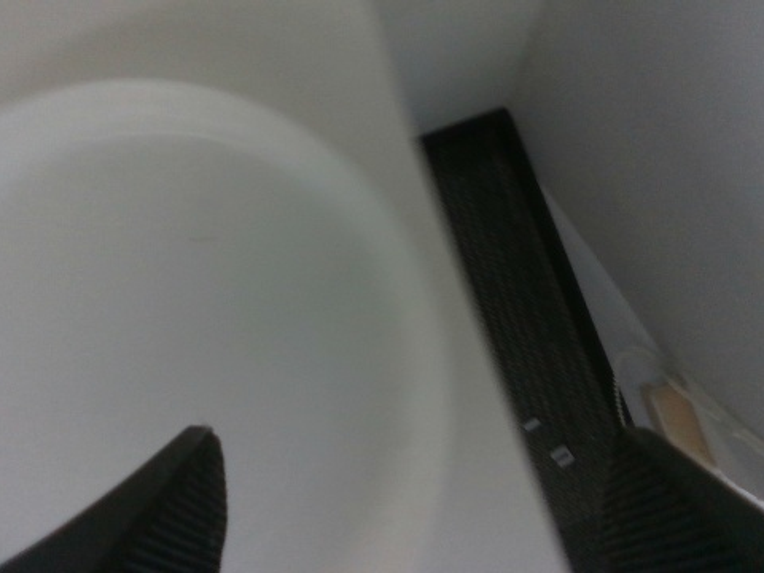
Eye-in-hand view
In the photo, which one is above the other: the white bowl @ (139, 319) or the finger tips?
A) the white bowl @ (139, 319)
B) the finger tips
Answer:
A
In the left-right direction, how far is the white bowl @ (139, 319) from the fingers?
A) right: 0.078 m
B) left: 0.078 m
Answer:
B
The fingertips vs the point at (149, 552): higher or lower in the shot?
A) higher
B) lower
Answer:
A
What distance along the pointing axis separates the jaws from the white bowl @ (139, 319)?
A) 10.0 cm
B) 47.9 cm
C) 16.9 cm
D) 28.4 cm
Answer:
A
